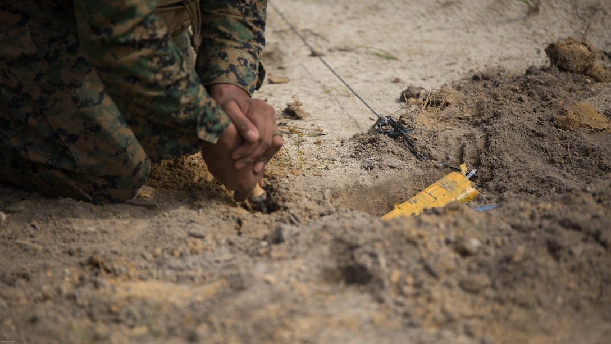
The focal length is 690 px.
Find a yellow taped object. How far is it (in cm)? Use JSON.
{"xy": [438, 195], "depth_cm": 117.8}
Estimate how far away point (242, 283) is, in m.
0.884
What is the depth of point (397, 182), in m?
1.223
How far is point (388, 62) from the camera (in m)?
1.698
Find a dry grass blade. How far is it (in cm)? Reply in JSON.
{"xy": [380, 53], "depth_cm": 176.5}
